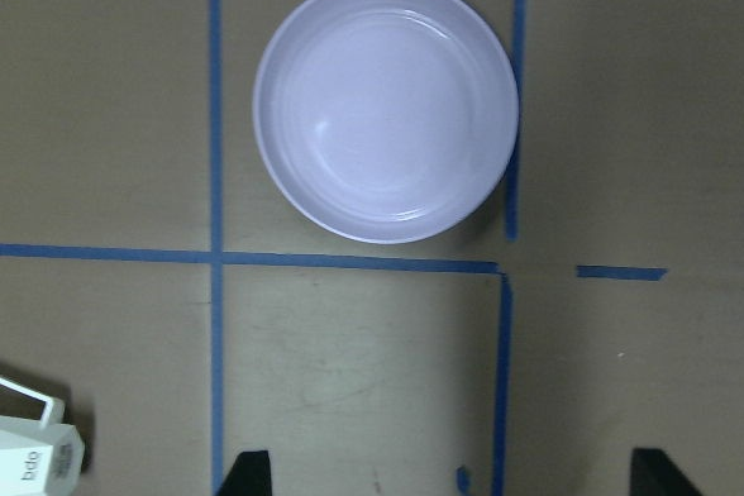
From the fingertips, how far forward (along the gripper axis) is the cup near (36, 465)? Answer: 10.7 in.
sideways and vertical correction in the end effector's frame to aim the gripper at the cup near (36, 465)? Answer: Left: 11.7 in; down: 5.5 in.
